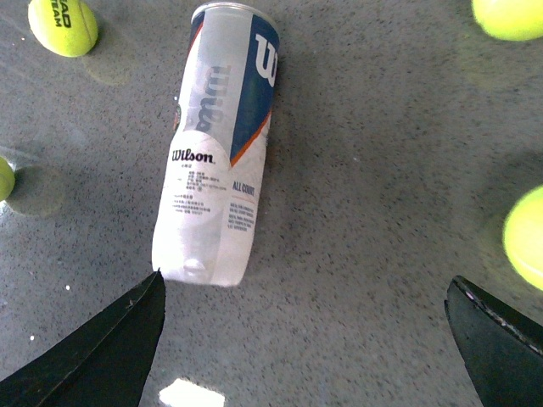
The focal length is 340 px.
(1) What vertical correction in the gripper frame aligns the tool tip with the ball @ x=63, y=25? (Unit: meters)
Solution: 0.060 up
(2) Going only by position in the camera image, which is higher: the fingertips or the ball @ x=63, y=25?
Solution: the ball @ x=63, y=25
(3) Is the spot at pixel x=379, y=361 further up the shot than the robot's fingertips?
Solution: no
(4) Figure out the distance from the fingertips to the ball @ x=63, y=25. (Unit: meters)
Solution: 0.385
